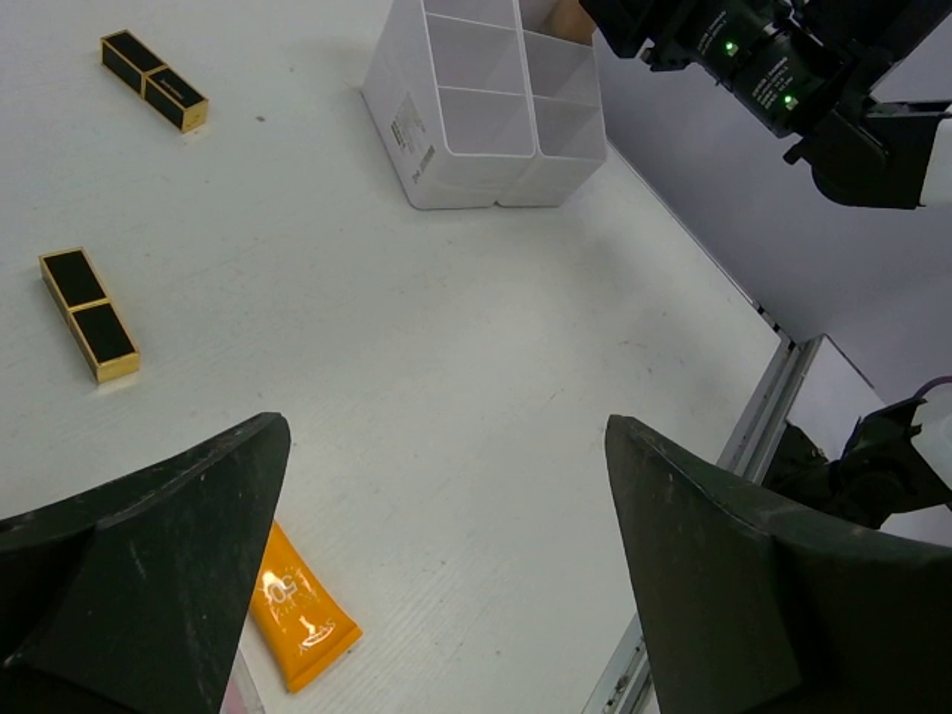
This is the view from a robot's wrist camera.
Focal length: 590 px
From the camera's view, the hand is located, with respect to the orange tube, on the right.
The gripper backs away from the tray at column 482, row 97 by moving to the left.
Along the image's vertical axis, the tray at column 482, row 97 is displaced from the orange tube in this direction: up.
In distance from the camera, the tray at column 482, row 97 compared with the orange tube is farther.
